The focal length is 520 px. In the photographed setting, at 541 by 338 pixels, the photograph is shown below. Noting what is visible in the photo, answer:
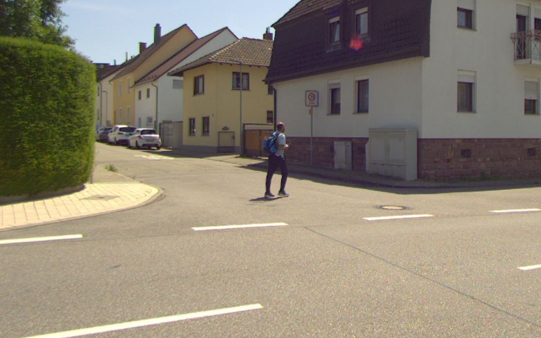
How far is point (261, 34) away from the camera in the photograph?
1526 inches

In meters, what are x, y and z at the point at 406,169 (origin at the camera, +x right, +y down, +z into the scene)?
(4.50, 0.02, 16.74)

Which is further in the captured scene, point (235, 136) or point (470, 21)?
point (235, 136)

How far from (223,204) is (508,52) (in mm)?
13651

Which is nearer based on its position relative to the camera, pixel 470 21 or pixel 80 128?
pixel 80 128

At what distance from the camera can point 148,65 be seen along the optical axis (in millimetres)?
52244

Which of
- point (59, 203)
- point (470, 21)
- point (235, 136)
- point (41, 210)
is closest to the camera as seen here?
point (41, 210)

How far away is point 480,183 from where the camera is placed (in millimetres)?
16351

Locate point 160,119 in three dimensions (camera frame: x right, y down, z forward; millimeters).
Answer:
(-9122, -4052, 45145)

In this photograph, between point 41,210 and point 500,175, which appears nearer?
point 41,210

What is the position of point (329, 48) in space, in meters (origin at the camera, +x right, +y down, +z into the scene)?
(2.47, -4.86, 21.31)

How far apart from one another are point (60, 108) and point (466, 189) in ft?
34.1

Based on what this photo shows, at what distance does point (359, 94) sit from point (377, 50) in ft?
8.97

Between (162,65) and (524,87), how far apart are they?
3432 centimetres

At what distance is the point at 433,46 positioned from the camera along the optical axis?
1682cm

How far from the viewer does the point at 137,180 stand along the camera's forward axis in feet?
51.6

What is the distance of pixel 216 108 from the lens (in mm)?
33236

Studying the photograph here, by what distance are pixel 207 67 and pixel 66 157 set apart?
2329 cm

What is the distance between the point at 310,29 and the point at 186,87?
662 inches

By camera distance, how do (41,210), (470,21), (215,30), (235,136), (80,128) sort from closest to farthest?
(41,210), (80,128), (470,21), (235,136), (215,30)

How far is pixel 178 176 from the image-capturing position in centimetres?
1799

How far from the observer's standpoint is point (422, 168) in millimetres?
16862

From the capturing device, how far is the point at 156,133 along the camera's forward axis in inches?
1561
